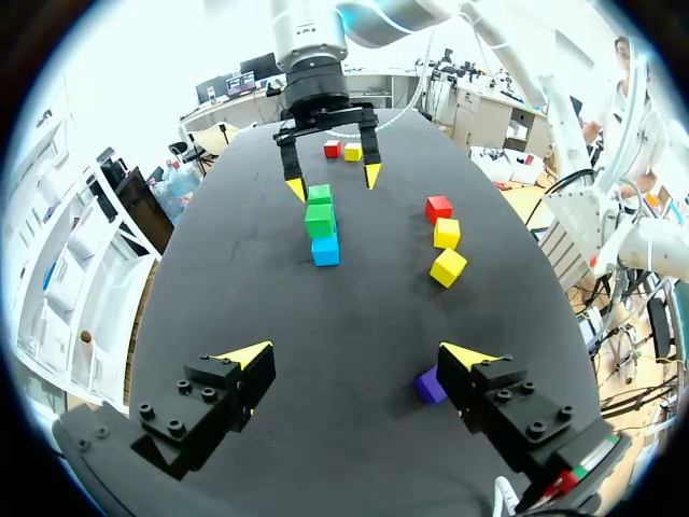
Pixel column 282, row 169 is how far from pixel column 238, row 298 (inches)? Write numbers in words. twelve inches
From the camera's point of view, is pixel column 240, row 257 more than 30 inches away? nope
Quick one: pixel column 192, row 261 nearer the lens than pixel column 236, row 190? yep
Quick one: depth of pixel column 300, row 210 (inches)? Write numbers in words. fourteen inches
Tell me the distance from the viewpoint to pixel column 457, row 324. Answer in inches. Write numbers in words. nine inches
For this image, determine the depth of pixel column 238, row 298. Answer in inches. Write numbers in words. ten inches
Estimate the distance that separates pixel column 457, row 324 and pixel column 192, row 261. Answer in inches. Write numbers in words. sixteen inches
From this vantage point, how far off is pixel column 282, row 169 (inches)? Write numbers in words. eighteen inches
